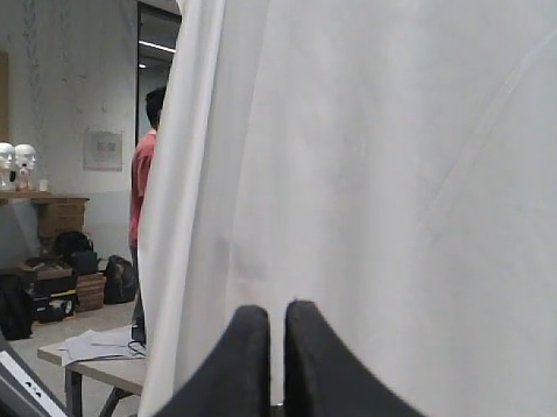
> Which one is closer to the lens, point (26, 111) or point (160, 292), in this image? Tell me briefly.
Looks like point (160, 292).
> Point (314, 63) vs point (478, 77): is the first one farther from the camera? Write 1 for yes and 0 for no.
1
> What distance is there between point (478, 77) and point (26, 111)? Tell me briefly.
approx 4463 mm
